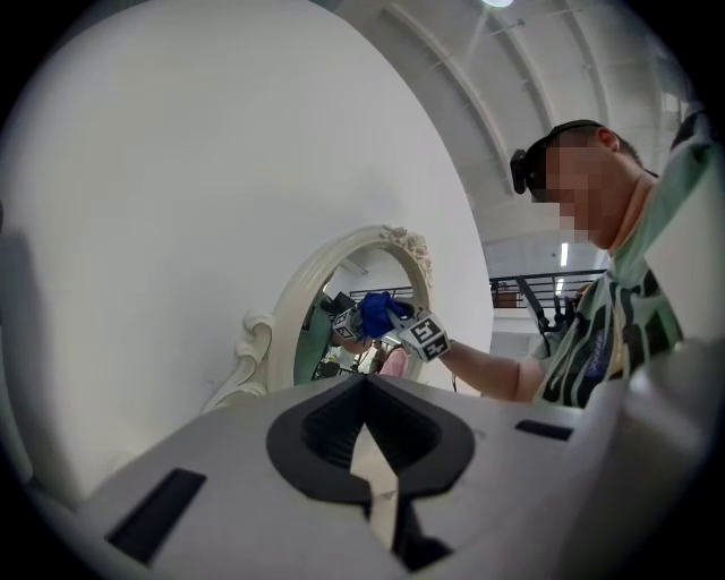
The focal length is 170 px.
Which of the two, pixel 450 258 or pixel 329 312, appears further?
pixel 450 258

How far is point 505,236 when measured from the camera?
4.107m

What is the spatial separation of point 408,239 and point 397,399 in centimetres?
50.3

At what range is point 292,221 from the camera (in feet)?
1.101

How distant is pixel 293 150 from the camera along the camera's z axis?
0.333 meters

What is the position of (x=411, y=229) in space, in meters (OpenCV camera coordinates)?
(0.184, -0.232, 0.616)

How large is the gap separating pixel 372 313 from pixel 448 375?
58.8 cm

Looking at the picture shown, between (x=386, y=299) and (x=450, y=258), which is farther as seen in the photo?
(x=450, y=258)

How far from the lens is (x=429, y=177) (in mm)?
791

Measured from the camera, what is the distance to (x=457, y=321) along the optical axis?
0.847 metres

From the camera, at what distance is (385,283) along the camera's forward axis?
527 millimetres

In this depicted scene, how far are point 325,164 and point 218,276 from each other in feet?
1.233

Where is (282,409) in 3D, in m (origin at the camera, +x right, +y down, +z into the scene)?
(-0.036, 0.054, 0.064)

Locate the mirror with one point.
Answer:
(317, 329)

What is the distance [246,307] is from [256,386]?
144 millimetres

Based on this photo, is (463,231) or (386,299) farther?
(463,231)

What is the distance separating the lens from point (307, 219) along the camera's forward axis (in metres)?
0.357

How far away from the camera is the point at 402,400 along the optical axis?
2.94 inches
